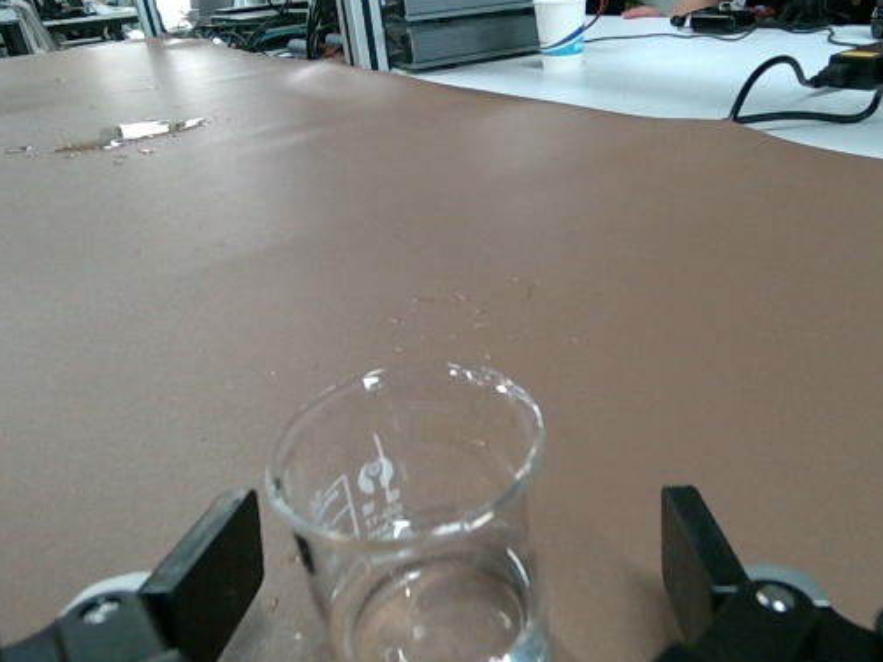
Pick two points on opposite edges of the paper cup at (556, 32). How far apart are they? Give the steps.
Physical size ~ 5.5 cm
Endpoints: (539, 32), (583, 32)
Size in the image = 583 - 539 = 44 px
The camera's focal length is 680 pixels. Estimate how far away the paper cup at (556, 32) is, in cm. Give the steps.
Depth = focal length * physical size / size in the image = 680 * 5.5 / 44 = 85.0 cm
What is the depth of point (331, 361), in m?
0.257
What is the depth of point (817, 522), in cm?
17.0
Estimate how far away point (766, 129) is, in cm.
52.6
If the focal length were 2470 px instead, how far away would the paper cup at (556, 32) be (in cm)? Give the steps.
Depth = focal length * physical size / size in the image = 2470 * 5.5 / 44 = 308.8 cm
